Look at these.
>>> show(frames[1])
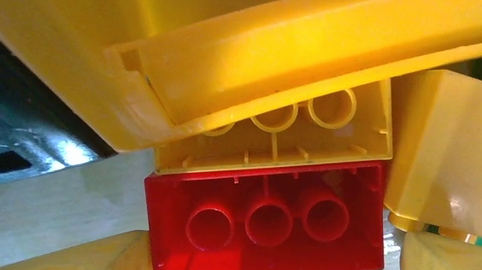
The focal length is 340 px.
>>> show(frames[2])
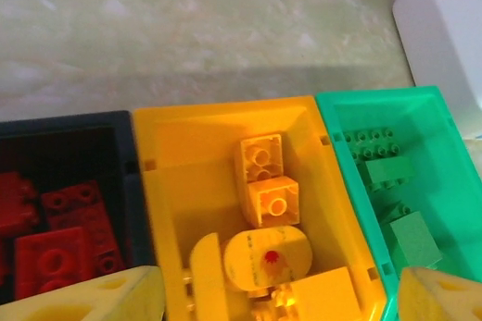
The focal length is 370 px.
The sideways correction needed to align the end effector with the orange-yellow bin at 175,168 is 8 centimeters to the left.
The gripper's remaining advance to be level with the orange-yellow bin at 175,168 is 16 centimeters.
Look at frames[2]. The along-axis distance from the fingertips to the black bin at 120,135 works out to 11 centimeters.
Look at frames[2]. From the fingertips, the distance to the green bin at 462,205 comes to 24 centimeters.
